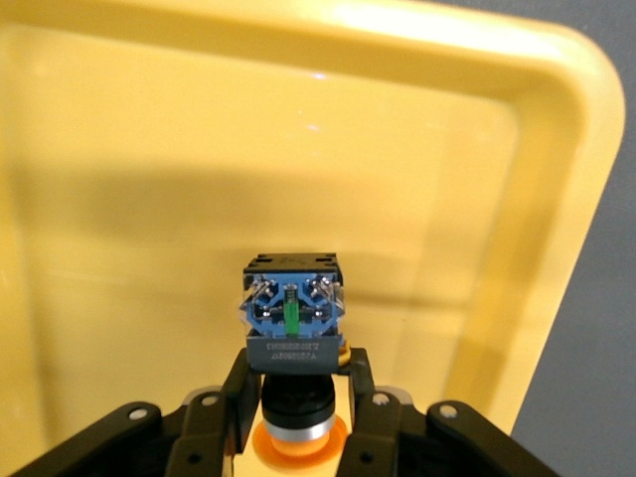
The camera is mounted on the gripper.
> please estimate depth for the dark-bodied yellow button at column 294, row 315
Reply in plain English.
The distance from the camera to the dark-bodied yellow button at column 294, row 315 is 13.8cm.
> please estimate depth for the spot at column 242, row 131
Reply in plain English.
The distance from the camera to the spot at column 242, row 131 is 16.3cm.
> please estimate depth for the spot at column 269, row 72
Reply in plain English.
The distance from the camera to the spot at column 269, row 72 is 15.6cm.
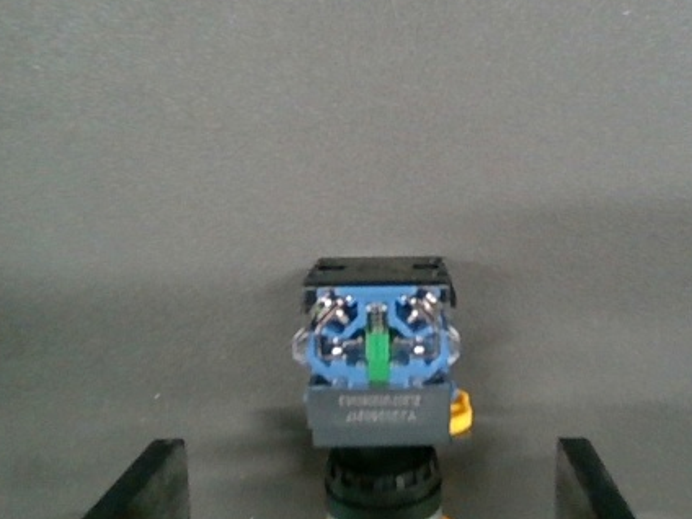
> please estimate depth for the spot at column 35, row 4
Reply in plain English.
The distance from the camera to the spot at column 35, row 4 is 15.7cm.
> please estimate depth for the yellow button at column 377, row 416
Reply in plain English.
The distance from the camera to the yellow button at column 377, row 416 is 14.8cm.
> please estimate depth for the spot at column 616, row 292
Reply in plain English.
The distance from the camera to the spot at column 616, row 292 is 16.2cm.
